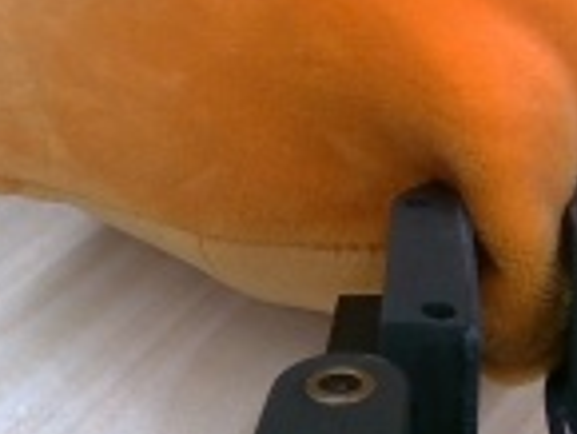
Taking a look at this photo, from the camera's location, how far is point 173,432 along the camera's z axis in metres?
0.150

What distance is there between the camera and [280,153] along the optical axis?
99mm

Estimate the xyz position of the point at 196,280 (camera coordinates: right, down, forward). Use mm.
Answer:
(-16, 12, 168)

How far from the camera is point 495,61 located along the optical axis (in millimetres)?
81

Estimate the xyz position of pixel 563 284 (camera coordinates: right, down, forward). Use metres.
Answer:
(0.030, 0.007, 0.090)

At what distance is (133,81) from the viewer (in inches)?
3.99

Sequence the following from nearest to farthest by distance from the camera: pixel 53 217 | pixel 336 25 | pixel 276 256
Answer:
pixel 336 25, pixel 276 256, pixel 53 217

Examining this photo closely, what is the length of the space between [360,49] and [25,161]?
0.179 ft

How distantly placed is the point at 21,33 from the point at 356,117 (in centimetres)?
4.3

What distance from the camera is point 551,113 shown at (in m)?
0.083

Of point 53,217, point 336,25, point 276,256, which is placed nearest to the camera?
point 336,25

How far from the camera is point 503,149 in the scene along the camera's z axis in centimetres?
8.3

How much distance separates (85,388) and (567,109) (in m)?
0.103

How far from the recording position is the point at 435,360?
0.071 meters

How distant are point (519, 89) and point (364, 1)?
0.057 feet

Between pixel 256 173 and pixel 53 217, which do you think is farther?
pixel 53 217

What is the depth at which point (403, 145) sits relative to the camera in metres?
0.091

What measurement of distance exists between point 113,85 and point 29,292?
77 millimetres

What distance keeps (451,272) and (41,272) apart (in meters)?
0.113

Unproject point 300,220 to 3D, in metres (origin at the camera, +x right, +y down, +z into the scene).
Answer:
(0.002, 0.000, 0.104)

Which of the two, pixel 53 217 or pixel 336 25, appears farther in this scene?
pixel 53 217

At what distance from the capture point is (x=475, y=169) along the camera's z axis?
8.5cm
